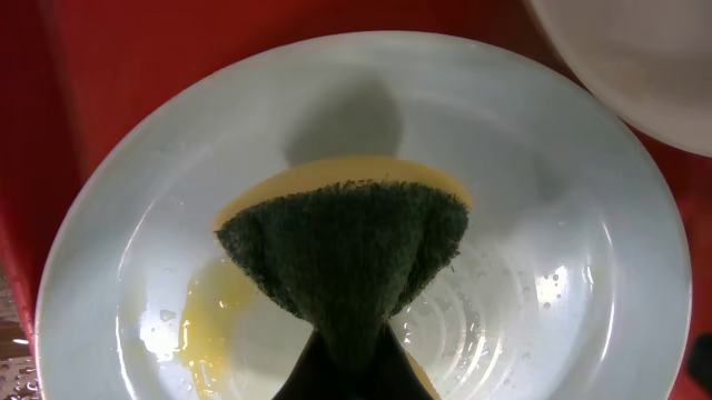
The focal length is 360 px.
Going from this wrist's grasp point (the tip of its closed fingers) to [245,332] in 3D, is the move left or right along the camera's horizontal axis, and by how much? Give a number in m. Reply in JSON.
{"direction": "left", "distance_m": 0.035}

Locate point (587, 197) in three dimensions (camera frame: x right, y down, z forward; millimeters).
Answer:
(75, -1, 116)

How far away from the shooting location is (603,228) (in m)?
0.12

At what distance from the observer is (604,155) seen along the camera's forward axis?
11.0cm

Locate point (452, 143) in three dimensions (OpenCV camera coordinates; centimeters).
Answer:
(2.9, -1.7, 11.0)

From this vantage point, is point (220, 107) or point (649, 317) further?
point (649, 317)

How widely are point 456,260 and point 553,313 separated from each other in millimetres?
43

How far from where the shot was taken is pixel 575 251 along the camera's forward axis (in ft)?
0.40

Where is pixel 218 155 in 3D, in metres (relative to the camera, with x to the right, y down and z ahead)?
(-0.038, -0.013, 0.101)

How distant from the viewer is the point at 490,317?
0.418ft

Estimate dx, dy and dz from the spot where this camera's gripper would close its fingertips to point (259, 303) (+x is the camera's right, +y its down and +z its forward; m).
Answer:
(-0.029, -0.001, 0.019)

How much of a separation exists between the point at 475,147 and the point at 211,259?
0.287 feet

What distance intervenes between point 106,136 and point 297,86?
5.9 cm

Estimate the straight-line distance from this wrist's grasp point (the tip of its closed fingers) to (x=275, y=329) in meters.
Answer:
0.03

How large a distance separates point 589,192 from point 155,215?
133 mm

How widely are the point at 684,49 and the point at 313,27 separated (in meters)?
0.12

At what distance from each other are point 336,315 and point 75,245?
79mm

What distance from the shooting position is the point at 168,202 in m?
0.10

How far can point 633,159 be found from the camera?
4.38 inches

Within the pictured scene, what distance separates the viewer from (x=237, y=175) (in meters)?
0.10

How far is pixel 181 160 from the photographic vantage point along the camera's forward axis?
9.9cm

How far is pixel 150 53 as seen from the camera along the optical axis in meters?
0.10

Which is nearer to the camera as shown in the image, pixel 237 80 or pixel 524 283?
pixel 237 80

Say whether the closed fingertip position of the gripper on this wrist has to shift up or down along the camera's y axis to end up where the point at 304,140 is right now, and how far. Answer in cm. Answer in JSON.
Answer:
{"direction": "up", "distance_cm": 5.1}
